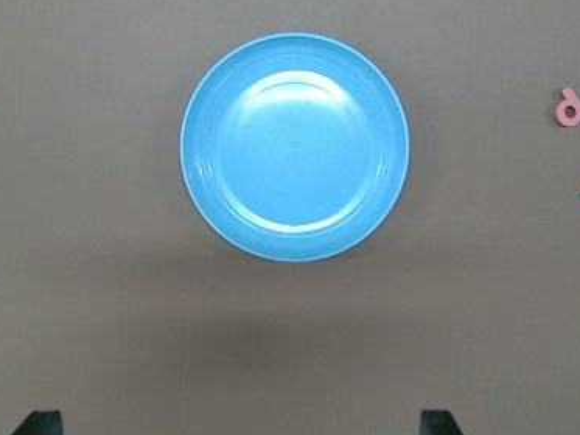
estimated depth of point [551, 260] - 56 cm
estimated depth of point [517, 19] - 53 cm
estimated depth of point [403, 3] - 53 cm
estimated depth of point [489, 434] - 59 cm
